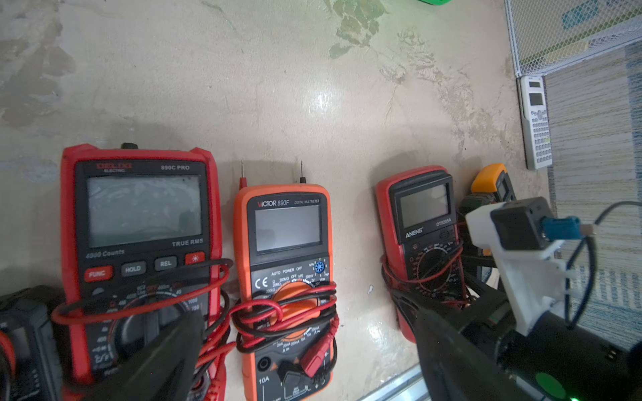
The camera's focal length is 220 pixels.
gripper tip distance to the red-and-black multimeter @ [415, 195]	206 mm
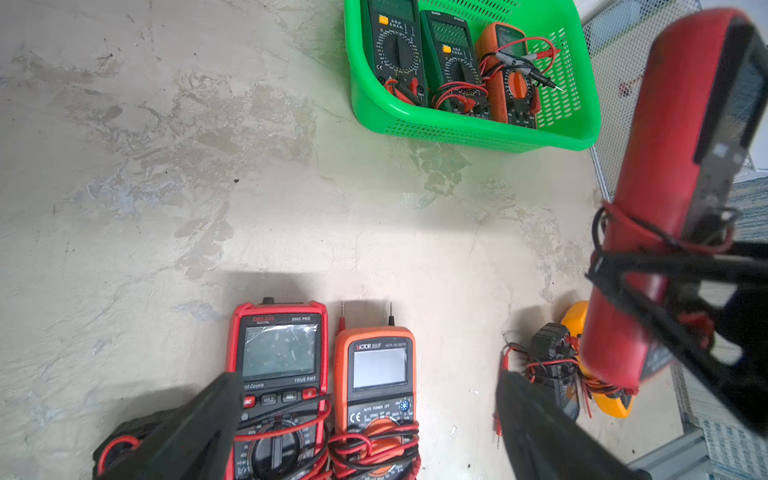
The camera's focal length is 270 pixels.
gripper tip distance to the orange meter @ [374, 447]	184 mm
